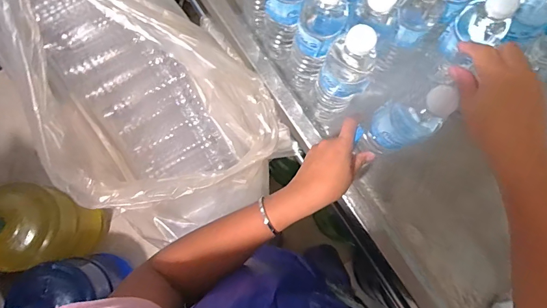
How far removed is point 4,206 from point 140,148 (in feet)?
1.72

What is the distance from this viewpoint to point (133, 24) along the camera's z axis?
1.794ft

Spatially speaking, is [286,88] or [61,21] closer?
[286,88]

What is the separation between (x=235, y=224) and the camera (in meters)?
0.45

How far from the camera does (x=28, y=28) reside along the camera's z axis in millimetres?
525

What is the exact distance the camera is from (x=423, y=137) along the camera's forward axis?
431mm

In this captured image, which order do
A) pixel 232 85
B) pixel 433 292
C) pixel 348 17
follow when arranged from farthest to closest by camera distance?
pixel 232 85, pixel 433 292, pixel 348 17

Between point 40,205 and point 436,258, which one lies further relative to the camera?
point 40,205

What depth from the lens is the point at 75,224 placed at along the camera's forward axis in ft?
3.86

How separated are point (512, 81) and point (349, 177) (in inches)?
8.00

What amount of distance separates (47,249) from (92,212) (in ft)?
0.71

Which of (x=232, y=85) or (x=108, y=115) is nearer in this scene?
(x=232, y=85)

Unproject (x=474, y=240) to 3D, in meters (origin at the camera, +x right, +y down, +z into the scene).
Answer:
(0.306, 0.132, 0.558)

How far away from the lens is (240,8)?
2.029ft

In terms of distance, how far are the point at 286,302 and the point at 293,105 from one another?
0.32 metres

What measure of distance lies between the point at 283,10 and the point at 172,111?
51.8 centimetres

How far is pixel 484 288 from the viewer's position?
0.54m

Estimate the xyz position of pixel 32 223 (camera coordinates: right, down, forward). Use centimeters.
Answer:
(-71.7, 20.6, 107.9)

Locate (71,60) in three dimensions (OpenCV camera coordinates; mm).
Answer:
(-411, -189, 743)

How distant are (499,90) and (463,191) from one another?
0.883 ft

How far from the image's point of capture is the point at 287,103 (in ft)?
1.91

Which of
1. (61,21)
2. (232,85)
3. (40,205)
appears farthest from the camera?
(40,205)

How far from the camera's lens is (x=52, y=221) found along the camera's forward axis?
1.10 meters
